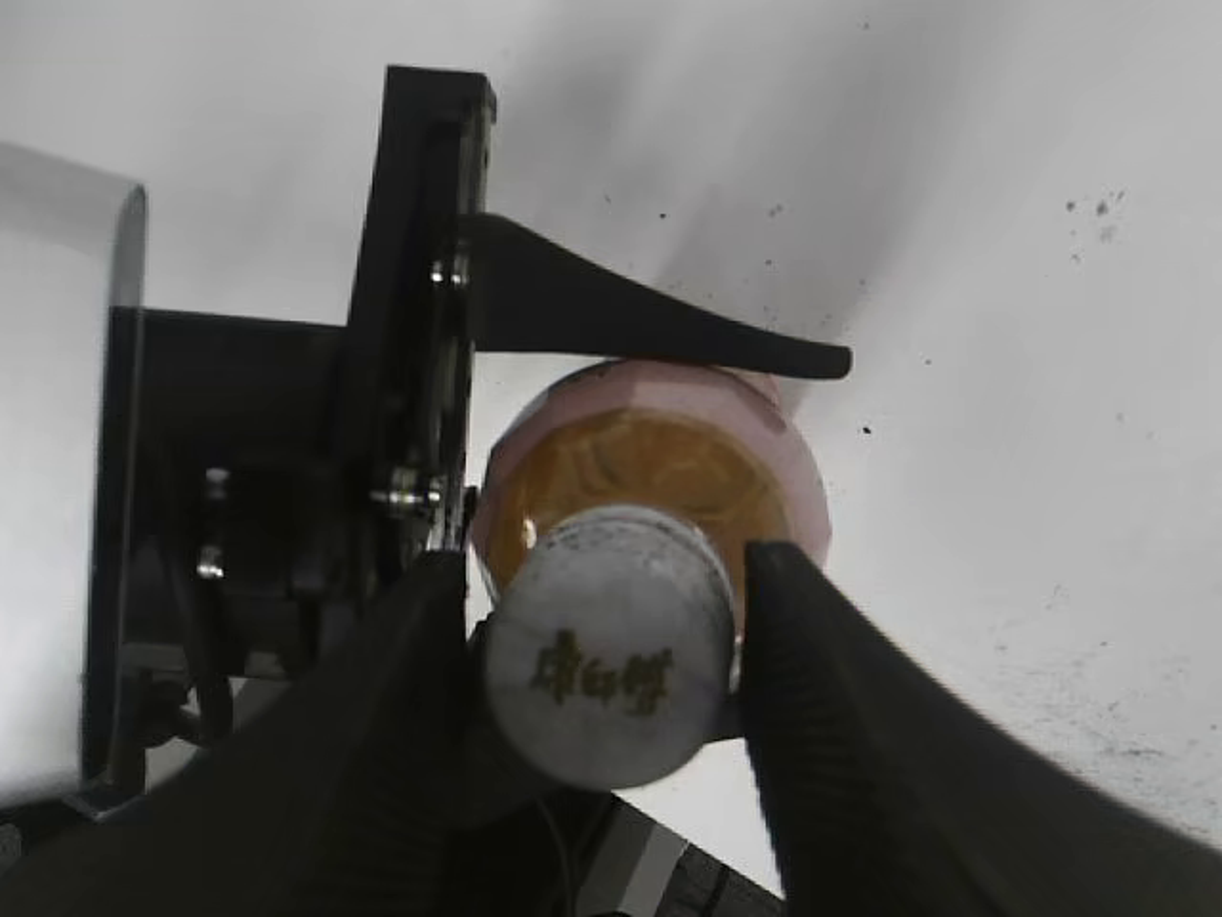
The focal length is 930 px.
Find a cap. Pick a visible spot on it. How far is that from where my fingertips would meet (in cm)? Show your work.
Where the fingertips would meet: pixel (606, 618), depth ~ 12.1 cm
Cap: pixel (606, 669), depth ~ 10.7 cm
Ahead = object depth - fingertip depth = 10.7 - 12.1 = -1.4 cm
Right of the fingertips ~ 0.0 cm
Down from the fingertips ~ 0.3 cm
Distance = sqrt(ahead**2 + right**2 + down**2) = sqrt((-1.4)**2 + 0.0**2 + 0.3**2) = 1.4 cm
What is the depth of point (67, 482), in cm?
9.6
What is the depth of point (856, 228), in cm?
30.7
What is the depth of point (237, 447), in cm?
14.5
